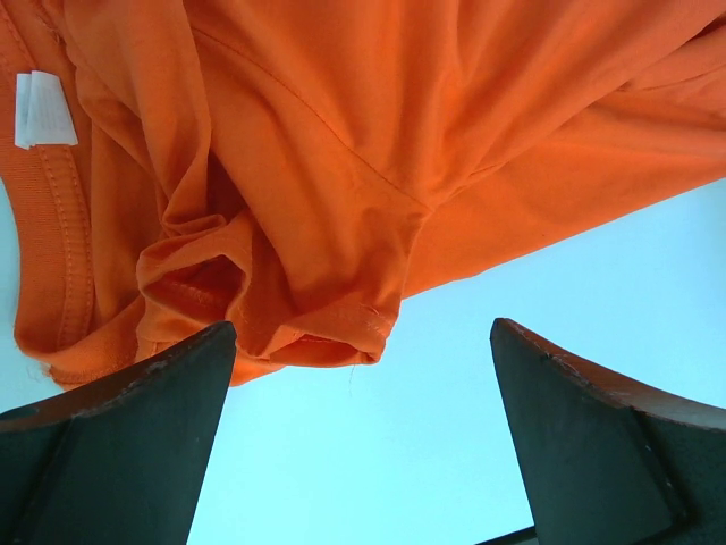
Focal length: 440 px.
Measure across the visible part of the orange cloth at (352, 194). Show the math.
Physical span: about 36.3 cm
Edges: (8, 194), (678, 194)
Span in pixels = 678 - 8 = 670 px
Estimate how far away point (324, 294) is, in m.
0.192
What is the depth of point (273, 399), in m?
0.248
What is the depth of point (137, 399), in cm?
8.7
